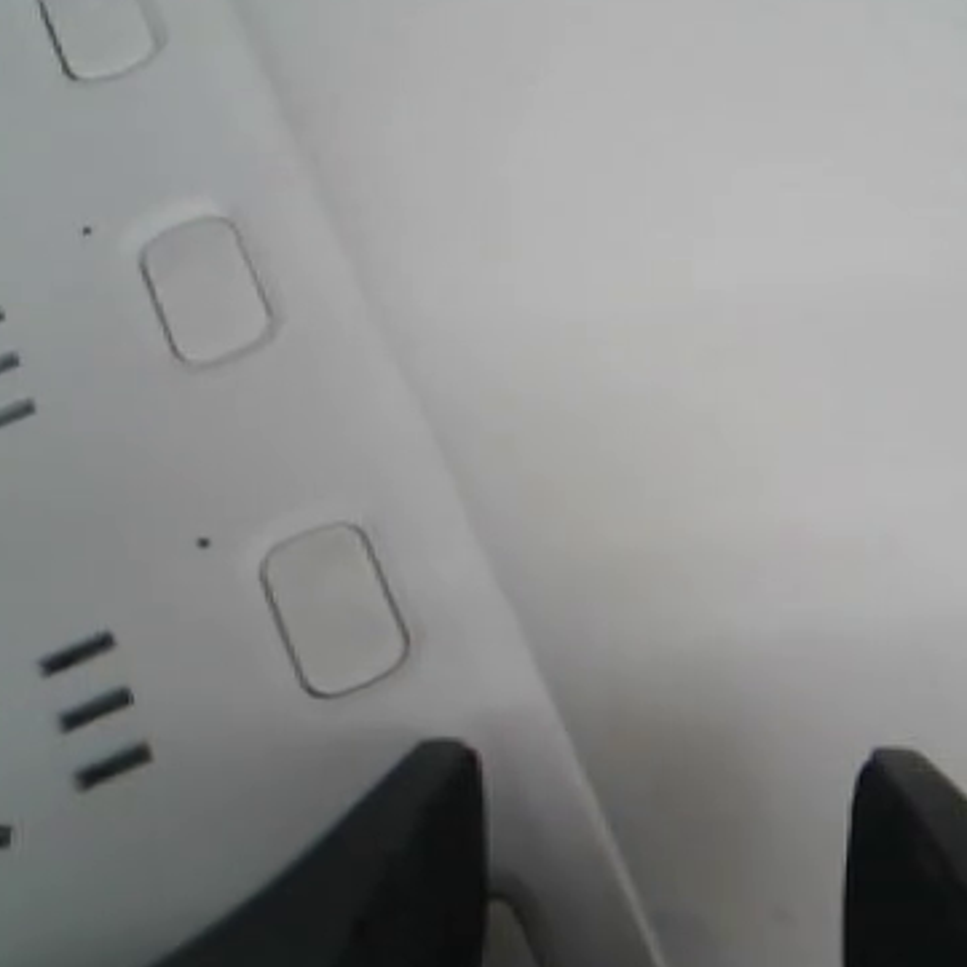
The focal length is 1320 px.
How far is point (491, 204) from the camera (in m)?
0.166
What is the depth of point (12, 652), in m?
0.127
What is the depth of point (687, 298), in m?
0.161
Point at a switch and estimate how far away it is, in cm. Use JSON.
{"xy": [333, 604], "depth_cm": 12.9}
